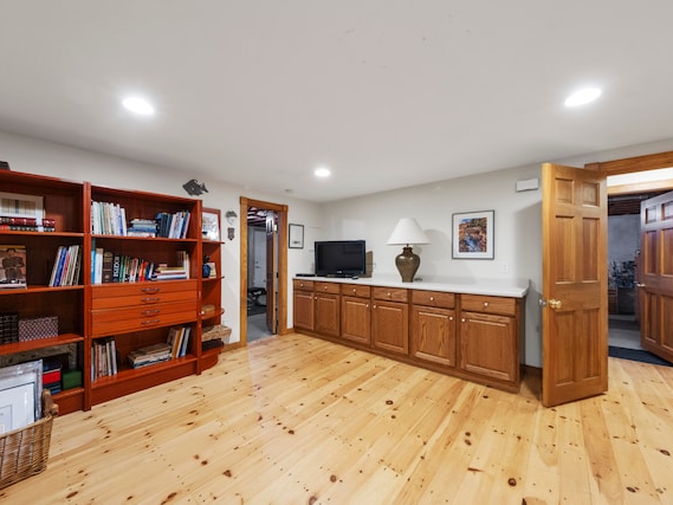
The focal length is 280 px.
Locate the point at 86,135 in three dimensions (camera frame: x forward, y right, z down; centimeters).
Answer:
(224, -197, -92)

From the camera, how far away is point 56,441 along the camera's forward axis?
1.86m

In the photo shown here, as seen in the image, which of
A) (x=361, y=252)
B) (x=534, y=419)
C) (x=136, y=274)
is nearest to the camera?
(x=534, y=419)

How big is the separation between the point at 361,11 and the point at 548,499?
2.39m

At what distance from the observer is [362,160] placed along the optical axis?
2.80 m

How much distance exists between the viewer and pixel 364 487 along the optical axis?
1.50 metres

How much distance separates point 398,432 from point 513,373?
50.5 inches

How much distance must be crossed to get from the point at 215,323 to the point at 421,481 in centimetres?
258

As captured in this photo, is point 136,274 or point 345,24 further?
point 136,274

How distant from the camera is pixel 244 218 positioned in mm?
3776

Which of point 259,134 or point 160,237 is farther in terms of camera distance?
point 160,237

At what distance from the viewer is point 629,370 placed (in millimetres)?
2935

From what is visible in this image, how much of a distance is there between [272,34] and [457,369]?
3045mm

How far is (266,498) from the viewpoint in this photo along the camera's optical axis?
1431 millimetres

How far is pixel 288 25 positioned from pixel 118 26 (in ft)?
2.31

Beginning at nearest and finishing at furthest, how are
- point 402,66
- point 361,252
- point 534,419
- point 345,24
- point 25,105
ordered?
point 345,24 → point 402,66 → point 25,105 → point 534,419 → point 361,252

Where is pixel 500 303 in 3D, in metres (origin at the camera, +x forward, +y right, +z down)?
(2.58, 1.50, 0.46)

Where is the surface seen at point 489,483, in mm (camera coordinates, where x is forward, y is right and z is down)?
(1520, 820, 1240)

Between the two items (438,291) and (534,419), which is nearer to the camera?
(534,419)

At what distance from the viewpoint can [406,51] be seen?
131 centimetres

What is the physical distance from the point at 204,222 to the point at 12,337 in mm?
1785

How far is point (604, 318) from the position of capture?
8.05 ft

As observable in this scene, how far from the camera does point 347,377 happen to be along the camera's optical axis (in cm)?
284
